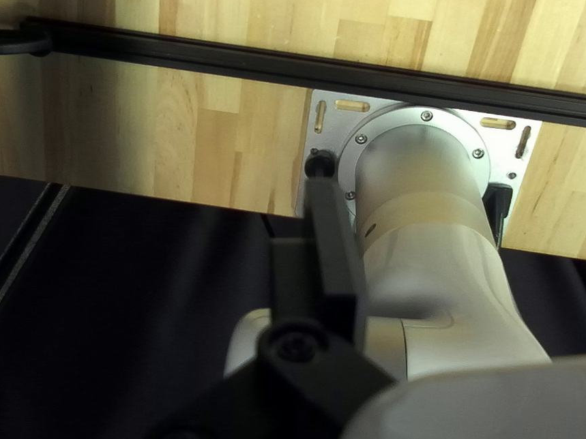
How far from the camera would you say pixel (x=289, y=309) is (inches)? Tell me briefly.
Relative to the camera, pixel (x=289, y=309) sits at a depth of 4.6 inches.

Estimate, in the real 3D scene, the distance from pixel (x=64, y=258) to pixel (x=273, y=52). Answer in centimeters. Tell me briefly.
A string stretched from pixel (x=64, y=258) to pixel (x=273, y=52) would measure 45.1 centimeters.

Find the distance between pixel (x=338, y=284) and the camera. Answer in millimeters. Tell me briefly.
Pixel (x=338, y=284) appears at a camera distance of 111 millimeters.

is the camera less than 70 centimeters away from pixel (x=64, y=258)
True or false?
False

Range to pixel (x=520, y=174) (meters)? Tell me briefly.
Pixel (x=520, y=174) lies at roughly 0.627 meters from the camera.

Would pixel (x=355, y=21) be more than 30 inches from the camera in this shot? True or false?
False

